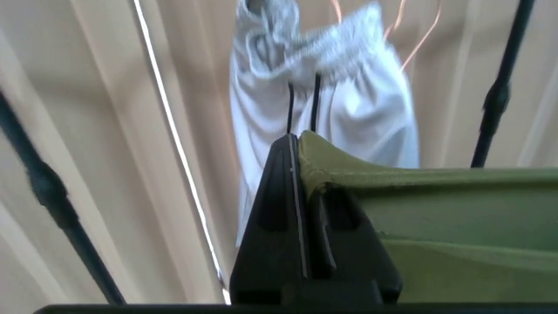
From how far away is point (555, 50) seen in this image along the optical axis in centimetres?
68.5

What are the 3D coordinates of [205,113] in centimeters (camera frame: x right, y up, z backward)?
(-14.4, 8.7, -56.5)

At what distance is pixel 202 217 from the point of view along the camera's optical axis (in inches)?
26.61

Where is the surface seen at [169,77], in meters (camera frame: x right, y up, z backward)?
(-0.196, 0.146, -0.510)

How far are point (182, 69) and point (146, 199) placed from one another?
30.5cm

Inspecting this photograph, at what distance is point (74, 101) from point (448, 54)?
77.4 centimetres

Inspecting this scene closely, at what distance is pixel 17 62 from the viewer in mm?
445

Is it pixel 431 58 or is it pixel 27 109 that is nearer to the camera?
pixel 27 109

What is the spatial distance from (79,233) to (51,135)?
8.53 inches

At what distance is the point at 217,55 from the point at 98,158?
0.313 meters

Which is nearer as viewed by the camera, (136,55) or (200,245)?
(136,55)

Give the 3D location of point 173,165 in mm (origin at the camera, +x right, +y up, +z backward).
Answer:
(-218, -16, -594)

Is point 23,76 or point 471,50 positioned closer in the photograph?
point 23,76

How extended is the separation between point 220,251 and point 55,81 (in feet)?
1.702

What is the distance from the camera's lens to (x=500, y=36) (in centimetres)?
64.1

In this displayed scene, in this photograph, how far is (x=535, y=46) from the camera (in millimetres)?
669

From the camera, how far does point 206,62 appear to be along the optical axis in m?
0.523

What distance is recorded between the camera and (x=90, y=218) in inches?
23.61

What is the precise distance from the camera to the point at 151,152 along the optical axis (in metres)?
0.571

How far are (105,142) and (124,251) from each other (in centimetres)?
27.9

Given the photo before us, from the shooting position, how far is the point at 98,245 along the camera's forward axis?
2.112 feet
